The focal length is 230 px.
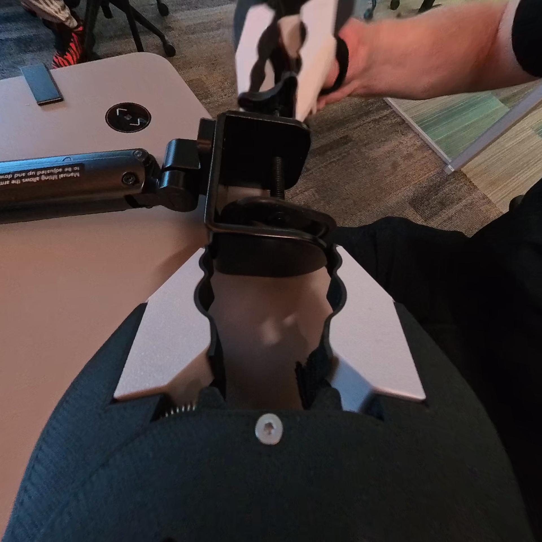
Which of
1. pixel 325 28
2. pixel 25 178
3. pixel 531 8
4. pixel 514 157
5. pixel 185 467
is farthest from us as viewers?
pixel 514 157

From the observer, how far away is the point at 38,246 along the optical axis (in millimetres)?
150

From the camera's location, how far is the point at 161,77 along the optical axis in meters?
0.22

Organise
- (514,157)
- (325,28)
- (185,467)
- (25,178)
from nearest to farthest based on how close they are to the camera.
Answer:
(185,467) < (25,178) < (325,28) < (514,157)

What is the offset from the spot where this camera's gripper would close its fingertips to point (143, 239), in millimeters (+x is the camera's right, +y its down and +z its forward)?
(-92, -7, 11)

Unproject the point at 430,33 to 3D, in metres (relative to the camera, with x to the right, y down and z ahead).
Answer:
(0.181, -0.270, 0.258)

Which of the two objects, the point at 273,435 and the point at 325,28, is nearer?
the point at 273,435

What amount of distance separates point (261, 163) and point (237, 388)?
0.496ft

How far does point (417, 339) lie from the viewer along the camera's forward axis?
0.07 metres

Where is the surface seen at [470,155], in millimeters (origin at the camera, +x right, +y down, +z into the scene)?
(1079, -622, 1229)

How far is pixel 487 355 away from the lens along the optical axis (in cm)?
28.7

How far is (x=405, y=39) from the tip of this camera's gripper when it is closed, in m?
0.30

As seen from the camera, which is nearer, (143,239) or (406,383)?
(406,383)

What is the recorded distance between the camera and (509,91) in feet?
5.62

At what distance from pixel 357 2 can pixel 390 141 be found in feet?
4.91

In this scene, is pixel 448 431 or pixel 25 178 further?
pixel 25 178

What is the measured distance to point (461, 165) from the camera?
1.29m

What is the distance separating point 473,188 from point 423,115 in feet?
1.90

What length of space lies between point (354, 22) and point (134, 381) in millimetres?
338

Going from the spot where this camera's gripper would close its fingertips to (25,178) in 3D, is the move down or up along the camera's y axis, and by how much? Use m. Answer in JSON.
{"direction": "up", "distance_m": 0.038}

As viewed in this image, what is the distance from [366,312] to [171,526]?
7.4 cm

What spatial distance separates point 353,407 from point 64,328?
0.540ft

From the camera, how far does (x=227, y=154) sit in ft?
0.51

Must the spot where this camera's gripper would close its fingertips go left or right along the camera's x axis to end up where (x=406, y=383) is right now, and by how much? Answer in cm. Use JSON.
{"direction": "right", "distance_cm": 3.7}

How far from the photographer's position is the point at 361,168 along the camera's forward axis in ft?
4.13

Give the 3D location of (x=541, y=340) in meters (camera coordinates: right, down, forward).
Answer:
(0.279, 0.072, 0.234)

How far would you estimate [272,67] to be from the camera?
0.682 feet
